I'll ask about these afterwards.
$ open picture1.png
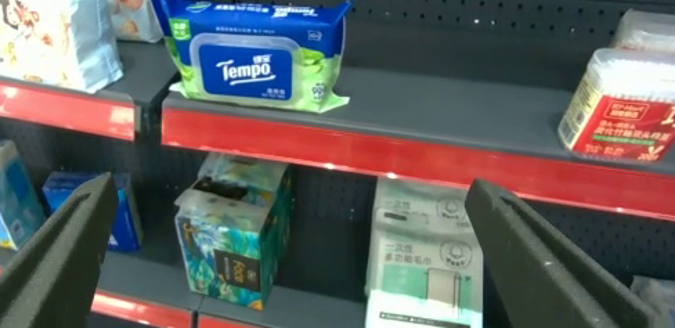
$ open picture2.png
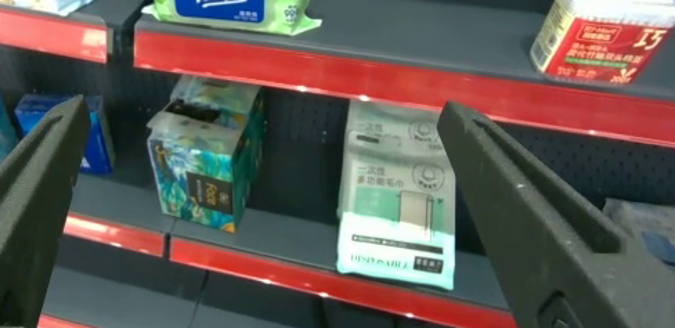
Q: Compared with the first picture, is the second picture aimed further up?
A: no
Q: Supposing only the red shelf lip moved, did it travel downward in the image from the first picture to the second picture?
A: no
